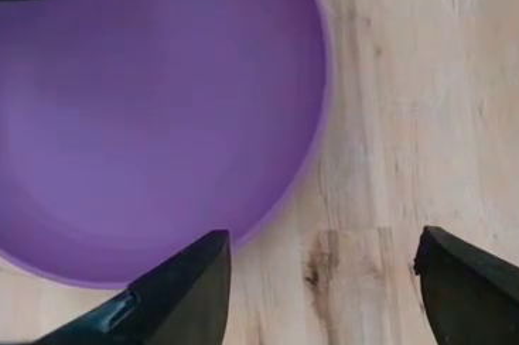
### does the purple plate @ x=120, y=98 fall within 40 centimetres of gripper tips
yes

